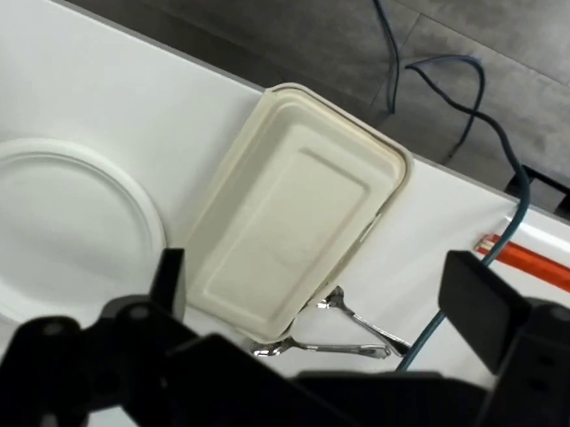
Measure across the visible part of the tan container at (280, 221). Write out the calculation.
Real span ≈ 21.7 cm
Edge pixels: (222, 319), (350, 115)
Apparent span = √((350 - 222)² + (319 - 115)²) = 241 px
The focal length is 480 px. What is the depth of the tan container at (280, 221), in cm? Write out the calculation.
Depth = focal length · real span / apparent span = 480 · 21.7 / 241 = 43.2 cm
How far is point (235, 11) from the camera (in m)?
1.228
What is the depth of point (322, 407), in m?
0.076
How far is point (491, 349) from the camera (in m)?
0.131
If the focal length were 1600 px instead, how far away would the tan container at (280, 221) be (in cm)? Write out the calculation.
Depth = focal length · real span / apparent span = 1600 · 21.7 / 241 = 144.1 cm
